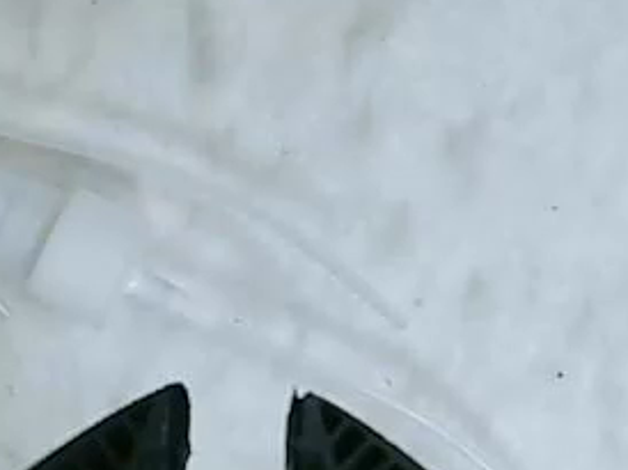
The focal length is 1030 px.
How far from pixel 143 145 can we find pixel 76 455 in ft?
0.280

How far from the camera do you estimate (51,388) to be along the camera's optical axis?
20.9cm

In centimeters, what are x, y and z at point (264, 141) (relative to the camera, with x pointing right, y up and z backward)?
(-0.9, 1.7, -19.3)

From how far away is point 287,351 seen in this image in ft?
0.679

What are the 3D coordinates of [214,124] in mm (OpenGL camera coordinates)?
(-18, 20, -192)

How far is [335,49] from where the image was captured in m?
0.189

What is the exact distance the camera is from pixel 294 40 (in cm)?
18.8

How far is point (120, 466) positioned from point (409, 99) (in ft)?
0.326

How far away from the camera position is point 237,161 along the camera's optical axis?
0.194 m

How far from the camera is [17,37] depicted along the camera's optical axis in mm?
185

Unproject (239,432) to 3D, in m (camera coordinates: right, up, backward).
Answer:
(-0.015, -0.041, -0.212)

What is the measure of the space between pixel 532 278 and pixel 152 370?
7.8cm

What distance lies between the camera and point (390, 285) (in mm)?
203

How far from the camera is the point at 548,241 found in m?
0.201

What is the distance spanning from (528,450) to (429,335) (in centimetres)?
3.4

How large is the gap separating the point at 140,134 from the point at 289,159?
28 millimetres

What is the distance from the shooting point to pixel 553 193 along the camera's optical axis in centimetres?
19.8

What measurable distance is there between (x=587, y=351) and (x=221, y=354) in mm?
73
